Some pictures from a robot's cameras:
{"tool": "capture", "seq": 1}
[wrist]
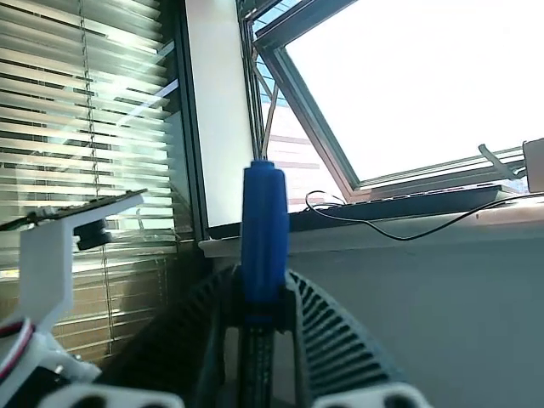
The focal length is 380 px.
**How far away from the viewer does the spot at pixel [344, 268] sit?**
521mm

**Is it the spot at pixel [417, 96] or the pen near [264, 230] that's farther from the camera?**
The spot at pixel [417, 96]

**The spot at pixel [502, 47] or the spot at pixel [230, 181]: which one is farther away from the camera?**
The spot at pixel [230, 181]

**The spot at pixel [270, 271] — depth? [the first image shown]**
116mm

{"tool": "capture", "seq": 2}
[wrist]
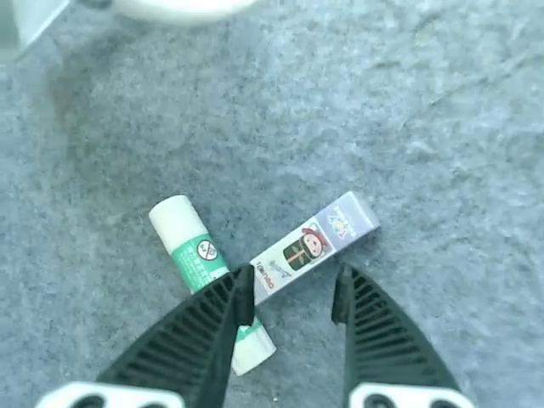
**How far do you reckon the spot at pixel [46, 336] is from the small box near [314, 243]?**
191mm

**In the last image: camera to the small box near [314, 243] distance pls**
144mm

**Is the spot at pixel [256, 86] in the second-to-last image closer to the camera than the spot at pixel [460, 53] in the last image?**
No

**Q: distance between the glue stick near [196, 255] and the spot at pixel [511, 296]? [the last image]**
121mm

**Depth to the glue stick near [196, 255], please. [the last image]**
165mm

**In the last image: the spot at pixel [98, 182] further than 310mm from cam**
No

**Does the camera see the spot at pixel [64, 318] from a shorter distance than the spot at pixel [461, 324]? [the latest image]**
No

